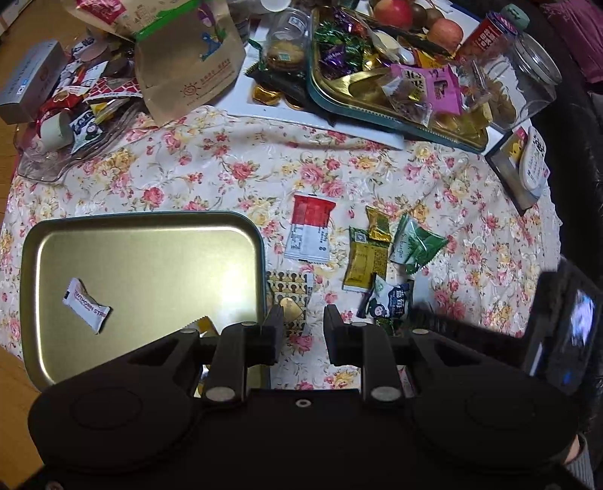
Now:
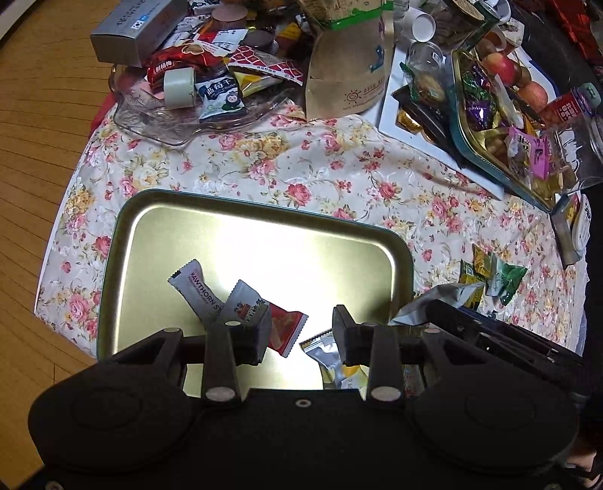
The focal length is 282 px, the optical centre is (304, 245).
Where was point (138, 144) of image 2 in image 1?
[36, 187]
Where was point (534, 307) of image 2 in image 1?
[481, 267]
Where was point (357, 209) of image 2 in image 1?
[208, 198]
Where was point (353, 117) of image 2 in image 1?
[200, 109]
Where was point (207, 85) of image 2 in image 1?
[75, 122]
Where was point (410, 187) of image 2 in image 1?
[270, 161]
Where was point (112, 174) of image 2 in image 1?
[22, 216]
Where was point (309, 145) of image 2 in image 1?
[153, 149]
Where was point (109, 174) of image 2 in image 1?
[20, 216]
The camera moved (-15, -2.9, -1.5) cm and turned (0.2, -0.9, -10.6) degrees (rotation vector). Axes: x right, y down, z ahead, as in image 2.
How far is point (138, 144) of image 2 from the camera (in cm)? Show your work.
Match in image 1: (36, 187)
Lens distortion: too large to triangulate
Depth ≈ 25.8 cm
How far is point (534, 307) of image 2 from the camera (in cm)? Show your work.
Match in image 1: (481, 267)
Lens distortion: too large to triangulate
Depth ≈ 36.0 cm
